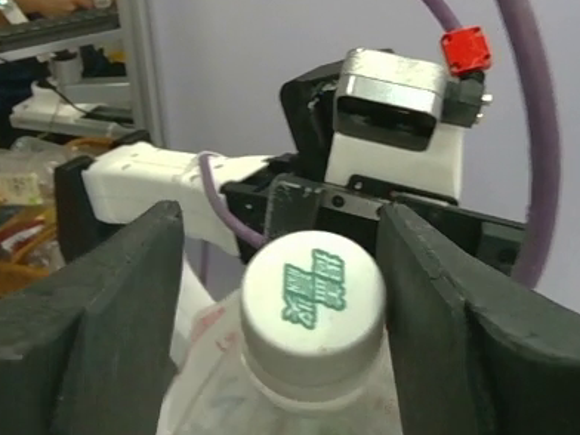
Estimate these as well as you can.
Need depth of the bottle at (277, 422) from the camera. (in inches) About 5.5 in.
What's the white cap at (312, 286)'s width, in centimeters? About 2.7 cm.
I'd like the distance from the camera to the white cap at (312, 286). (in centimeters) About 12.5 cm.
